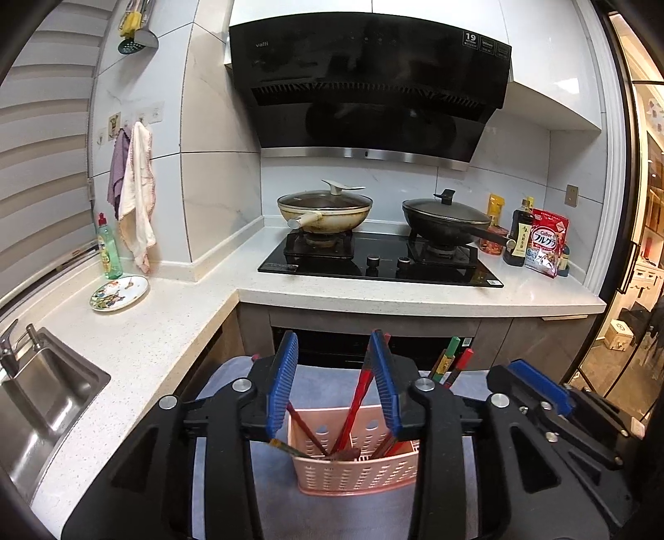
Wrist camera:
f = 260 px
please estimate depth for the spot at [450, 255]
Close to 83.5 cm.
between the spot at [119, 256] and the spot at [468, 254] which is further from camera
Farther: the spot at [468, 254]
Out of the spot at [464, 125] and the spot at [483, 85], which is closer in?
The spot at [483, 85], I think.
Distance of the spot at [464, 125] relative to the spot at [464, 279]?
That's roughly 58.6 cm.
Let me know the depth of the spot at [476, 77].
Close to 52.4 cm.
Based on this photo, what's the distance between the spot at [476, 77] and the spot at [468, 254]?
Approximately 63.6 cm.
